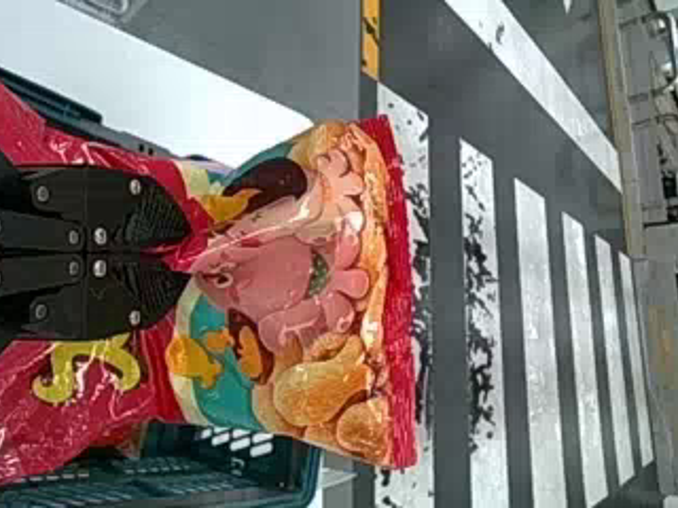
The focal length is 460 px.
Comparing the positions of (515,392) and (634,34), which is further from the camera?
(634,34)

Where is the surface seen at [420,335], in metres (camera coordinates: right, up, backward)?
(0.357, -0.359, -2.027)

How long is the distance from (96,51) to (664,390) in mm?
6909

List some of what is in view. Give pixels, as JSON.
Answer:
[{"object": "basket", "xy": [236, 481]}]

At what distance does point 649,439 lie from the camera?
16.325ft

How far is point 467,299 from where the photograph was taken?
7.811 ft

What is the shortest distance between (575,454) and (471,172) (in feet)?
7.241

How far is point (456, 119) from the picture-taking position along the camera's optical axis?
2570 millimetres

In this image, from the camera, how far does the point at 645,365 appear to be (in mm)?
5259

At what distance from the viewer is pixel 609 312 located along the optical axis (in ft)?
14.619

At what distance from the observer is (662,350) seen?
5768mm

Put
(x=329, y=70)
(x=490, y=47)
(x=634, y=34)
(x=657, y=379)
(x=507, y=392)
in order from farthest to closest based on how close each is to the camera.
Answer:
(x=634, y=34)
(x=657, y=379)
(x=490, y=47)
(x=507, y=392)
(x=329, y=70)

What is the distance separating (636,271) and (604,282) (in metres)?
1.506

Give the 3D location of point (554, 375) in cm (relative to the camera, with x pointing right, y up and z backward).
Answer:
(147.0, -83.6, -314.8)

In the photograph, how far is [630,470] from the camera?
13.932ft

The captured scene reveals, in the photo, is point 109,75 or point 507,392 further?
point 507,392

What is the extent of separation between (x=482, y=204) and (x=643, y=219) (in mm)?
4143

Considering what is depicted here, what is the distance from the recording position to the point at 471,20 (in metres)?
2.926
